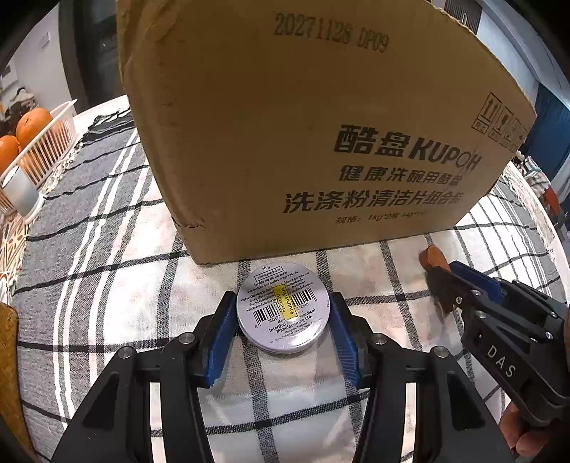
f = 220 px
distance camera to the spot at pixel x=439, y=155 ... 0.08 m
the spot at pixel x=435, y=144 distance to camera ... 0.07 m
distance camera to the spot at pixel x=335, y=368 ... 0.11 m
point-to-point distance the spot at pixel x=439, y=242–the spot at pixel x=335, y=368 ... 0.15 m
